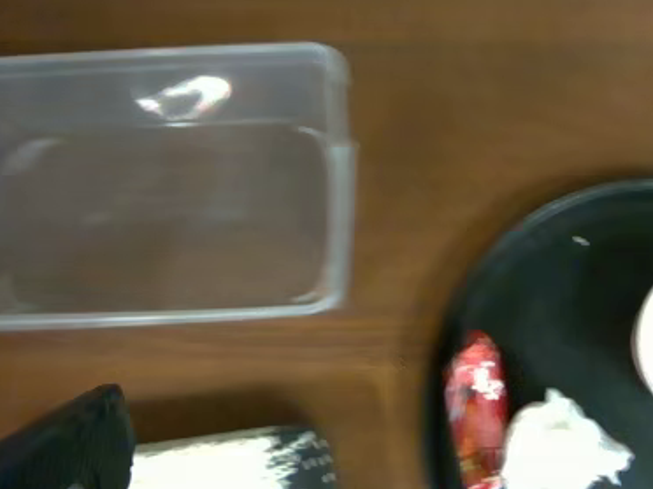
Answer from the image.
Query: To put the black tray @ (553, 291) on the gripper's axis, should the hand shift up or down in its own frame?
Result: Down.
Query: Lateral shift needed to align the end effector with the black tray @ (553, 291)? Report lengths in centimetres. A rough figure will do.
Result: Right 11 cm.
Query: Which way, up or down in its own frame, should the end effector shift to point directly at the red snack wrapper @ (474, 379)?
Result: Down.
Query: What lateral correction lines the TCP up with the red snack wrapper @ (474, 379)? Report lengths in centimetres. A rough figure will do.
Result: Right 4 cm.
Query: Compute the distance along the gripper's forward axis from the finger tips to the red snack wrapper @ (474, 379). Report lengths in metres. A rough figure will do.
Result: About 0.23 m.
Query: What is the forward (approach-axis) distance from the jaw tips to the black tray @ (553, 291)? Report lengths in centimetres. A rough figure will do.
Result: About 29 cm.
